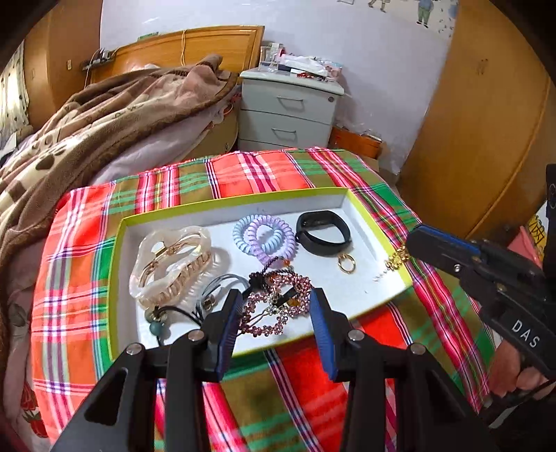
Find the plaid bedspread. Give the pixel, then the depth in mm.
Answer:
[285,389], 140 mm

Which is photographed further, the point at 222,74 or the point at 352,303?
the point at 222,74

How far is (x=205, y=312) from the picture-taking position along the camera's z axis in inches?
6.59

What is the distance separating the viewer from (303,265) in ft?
0.711

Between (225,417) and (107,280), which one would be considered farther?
(107,280)

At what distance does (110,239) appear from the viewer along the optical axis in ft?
0.656

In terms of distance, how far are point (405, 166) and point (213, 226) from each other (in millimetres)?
1438

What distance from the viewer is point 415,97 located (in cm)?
86.4

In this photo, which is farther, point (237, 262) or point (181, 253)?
point (237, 262)

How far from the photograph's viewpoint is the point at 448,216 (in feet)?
2.596

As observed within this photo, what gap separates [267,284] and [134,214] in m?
0.194

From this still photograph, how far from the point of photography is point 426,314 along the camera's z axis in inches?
7.67

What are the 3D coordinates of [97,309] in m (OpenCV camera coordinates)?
(-0.176, 0.070, 0.149)

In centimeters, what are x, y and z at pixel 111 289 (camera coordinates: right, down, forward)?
(-14.0, 4.3, 14.0)

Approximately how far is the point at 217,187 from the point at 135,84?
0.930 meters

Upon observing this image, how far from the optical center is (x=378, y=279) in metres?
0.218

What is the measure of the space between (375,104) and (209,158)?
3.842ft

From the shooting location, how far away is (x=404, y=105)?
36.45 inches
